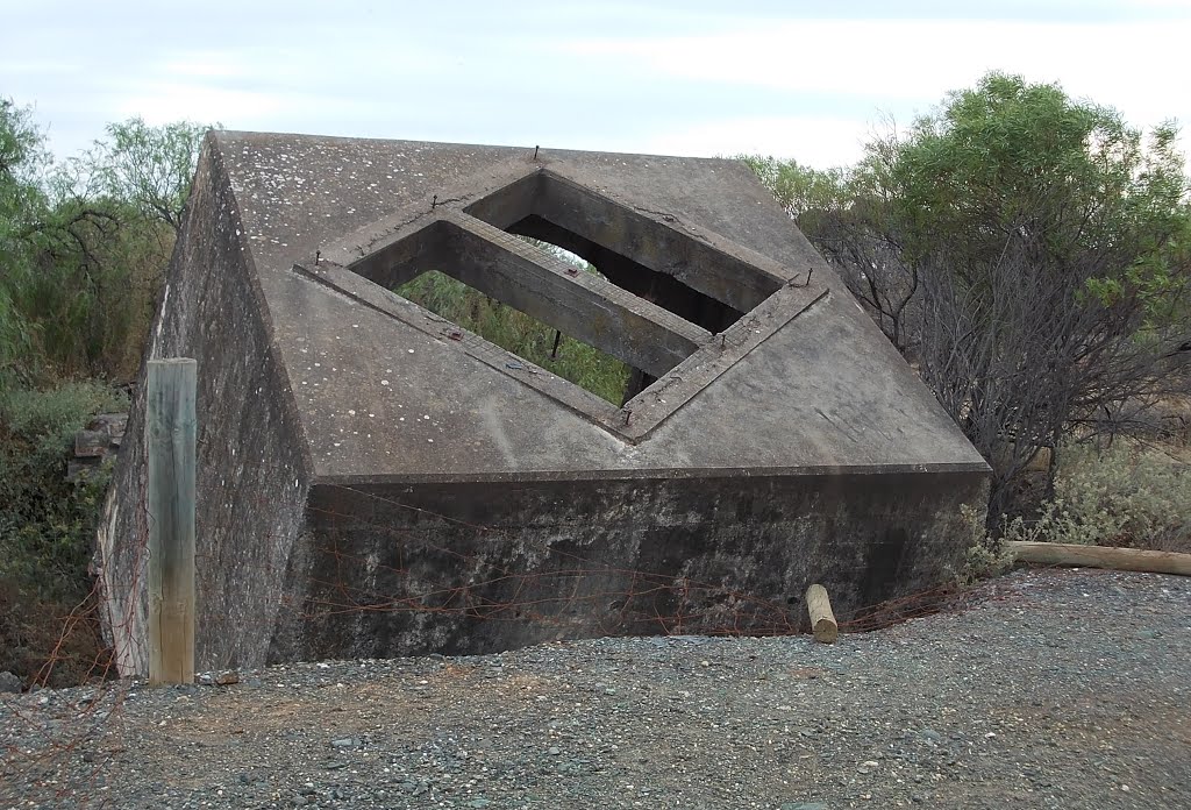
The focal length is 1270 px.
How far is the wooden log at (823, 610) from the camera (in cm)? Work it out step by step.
Edges: (815, 584), (828, 643)
Actual size: about 25.3 cm
Size in pixels = sqrt((828 - 815)^2 + (643 - 584)^2) = 60 px
Distance = focal length * actual size / size in pixels = 1270 * 25.3 / 60 = 535.5 cm
